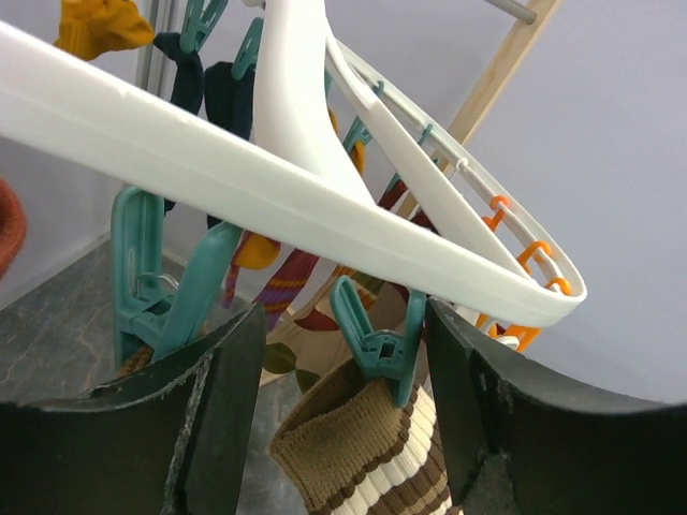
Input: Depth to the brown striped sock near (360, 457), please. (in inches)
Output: Around 5.7 inches.
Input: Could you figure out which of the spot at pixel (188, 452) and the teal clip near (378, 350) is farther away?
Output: The teal clip near (378, 350) is the farther one.
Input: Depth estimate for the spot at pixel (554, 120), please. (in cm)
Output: Close to 50.4 centimeters.
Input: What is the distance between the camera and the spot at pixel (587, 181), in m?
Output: Looks like 0.528 meters.
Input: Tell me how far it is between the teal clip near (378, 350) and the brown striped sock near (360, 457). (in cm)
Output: ~3.9 centimeters
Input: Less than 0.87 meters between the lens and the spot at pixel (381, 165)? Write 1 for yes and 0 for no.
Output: 1
